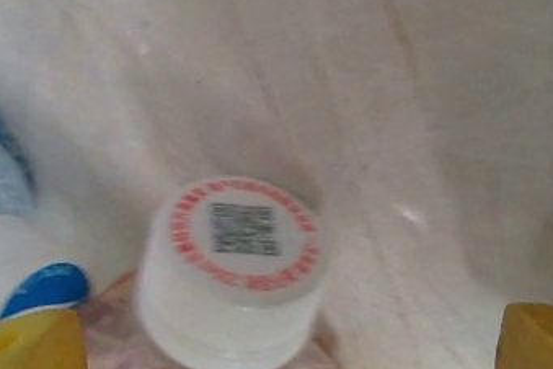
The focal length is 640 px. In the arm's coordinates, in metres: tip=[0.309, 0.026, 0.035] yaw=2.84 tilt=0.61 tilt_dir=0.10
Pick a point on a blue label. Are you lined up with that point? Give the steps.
Blue label: at (59, 284)
Spot straight below the gripper: (310, 306)
Offset right in the image ≈ -0.055 m
Offset up in the image ≈ -0.026 m (as if seen from straight overhead; perspective puts the point's pixel above the landing spot)
Image right, in the arm's axes = (cos(yaw), sin(yaw)) = (cos(2.84), sin(2.84)) = (-0.955, 0.297)
Image up, in the arm's axes = (-sin(yaw), cos(yaw)) = (-0.297, -0.955)
Move = offset right × image right + offset up × image up = -0.055 × (-0.955, 0.297) + (-0.026) × (-0.297, -0.955) = (0.060, 0.008) m
New position = tip + move = (0.309, 0.026) + (0.060, 0.008) = (0.369, 0.034) m
Length of the move = √(0.060² + 0.008²) = 0.061 m
Lined up (within 0.02 m)? 0.061 ≥ 0.02, so no
